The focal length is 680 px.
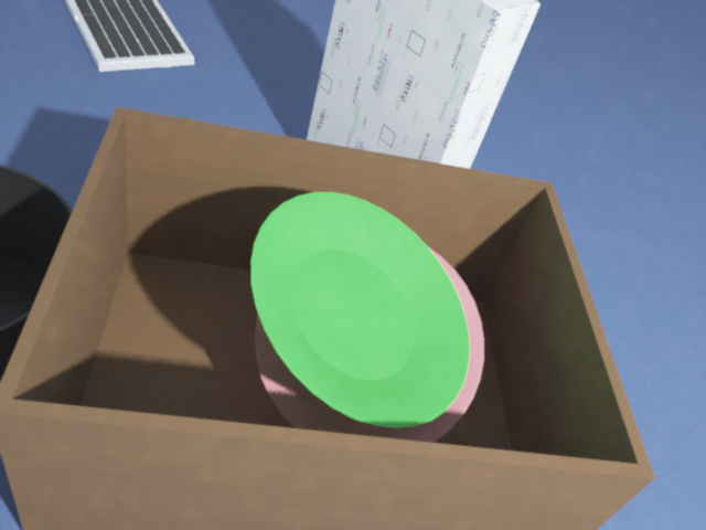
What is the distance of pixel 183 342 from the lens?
627 millimetres

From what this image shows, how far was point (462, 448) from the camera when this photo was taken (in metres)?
0.416

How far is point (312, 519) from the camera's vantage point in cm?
46.8

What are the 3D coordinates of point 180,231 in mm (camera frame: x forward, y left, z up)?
(668, 170, 33)

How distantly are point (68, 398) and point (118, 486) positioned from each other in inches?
4.57

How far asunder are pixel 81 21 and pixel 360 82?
1.550 ft

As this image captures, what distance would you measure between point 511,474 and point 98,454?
0.252 meters

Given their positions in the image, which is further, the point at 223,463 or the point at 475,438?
the point at 475,438

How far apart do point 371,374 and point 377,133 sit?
31.9cm

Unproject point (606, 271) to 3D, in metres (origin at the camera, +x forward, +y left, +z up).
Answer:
(0.842, -0.315, -0.008)

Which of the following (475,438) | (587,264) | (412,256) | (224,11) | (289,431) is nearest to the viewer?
(289,431)

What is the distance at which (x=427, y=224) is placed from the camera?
0.666m

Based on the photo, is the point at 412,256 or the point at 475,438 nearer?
the point at 412,256

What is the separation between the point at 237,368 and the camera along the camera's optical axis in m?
0.620

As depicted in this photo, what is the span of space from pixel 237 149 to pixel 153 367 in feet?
0.679

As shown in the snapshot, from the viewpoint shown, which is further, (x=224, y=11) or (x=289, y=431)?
(x=224, y=11)

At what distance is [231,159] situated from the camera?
23.88 inches

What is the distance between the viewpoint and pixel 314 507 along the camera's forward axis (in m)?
0.455

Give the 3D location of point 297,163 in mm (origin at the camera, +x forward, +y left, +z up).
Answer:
(611, 50, 91)

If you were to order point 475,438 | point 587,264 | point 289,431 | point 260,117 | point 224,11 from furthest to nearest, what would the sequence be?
point 224,11 → point 260,117 → point 587,264 → point 475,438 → point 289,431

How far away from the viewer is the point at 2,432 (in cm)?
38.2

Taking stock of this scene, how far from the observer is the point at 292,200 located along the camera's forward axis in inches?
20.54

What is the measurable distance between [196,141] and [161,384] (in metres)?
0.215
